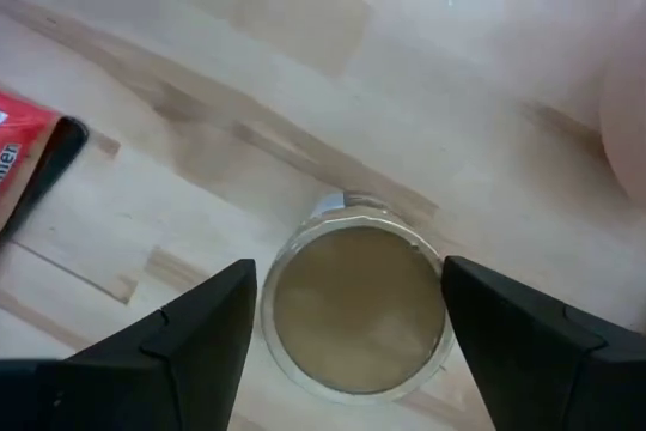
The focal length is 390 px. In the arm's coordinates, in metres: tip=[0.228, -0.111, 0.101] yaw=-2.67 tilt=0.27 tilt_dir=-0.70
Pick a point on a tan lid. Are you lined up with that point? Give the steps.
Tan lid: pixel (357, 307)
Going straight down, the gripper lands at: (360, 275)
Offset right in the picture ≈ -0.001 m
Offset up in the picture ≈ -0.009 m
Picture right, in the arm's axes = (cos(yaw), sin(yaw)) = (cos(-2.67), sin(-2.67)) = (-0.891, -0.454)
Picture up, in the arm's axes = (-sin(yaw), cos(yaw)) = (0.454, -0.891)
Move = offset right × picture right + offset up × picture up = -0.001 × (-0.891, -0.454) + (-0.009) × (0.454, -0.891) = (-0.003, 0.008) m
Target = tip + move = (0.228, -0.111) + (-0.003, 0.008) = (0.225, -0.103) m
Length of the move = √((-0.003)² + 0.008²) = 0.009 m
Lined up (within 0.02 m)? 0.009 < 0.02, so yes
